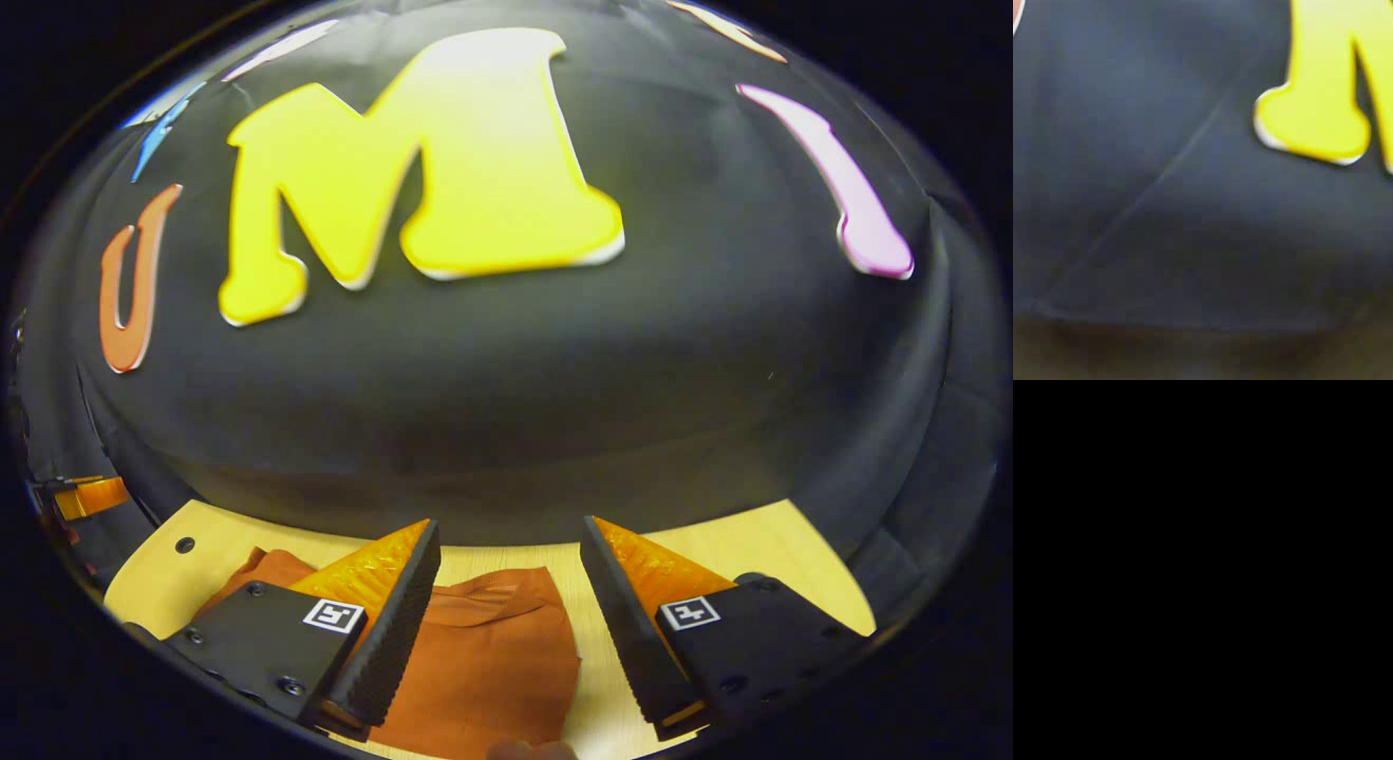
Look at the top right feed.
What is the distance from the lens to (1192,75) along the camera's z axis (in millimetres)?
207

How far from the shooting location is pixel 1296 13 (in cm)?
22.4

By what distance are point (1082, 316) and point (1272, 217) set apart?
145mm

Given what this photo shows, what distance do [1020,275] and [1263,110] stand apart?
187 mm

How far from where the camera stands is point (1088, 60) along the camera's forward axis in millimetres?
189

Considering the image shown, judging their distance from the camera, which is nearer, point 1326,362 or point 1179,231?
point 1179,231

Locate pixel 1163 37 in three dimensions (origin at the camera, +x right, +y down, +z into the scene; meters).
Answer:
(-0.013, -0.095, 0.198)

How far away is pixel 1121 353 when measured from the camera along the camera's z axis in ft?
0.837

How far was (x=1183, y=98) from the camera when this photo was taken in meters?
0.209

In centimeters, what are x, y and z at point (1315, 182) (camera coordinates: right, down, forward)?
(7.6, -0.8, 24.5)

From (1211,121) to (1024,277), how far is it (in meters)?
0.156

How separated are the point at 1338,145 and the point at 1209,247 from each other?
11.6cm

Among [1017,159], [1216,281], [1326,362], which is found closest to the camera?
[1017,159]

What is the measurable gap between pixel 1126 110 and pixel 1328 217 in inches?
6.06

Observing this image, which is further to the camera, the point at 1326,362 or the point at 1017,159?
the point at 1326,362

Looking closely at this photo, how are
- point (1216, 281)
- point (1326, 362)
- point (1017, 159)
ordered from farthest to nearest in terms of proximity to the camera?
point (1326, 362) > point (1216, 281) > point (1017, 159)

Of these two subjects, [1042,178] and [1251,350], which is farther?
[1251,350]

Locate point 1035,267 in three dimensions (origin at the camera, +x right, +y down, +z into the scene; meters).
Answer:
(-0.100, 0.053, 0.207)

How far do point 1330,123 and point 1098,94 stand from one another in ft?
0.486

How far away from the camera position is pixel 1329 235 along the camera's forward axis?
0.261 m

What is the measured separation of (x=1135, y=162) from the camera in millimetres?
209

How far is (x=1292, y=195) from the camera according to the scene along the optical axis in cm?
24.2

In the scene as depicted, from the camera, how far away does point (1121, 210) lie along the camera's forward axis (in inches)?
8.38
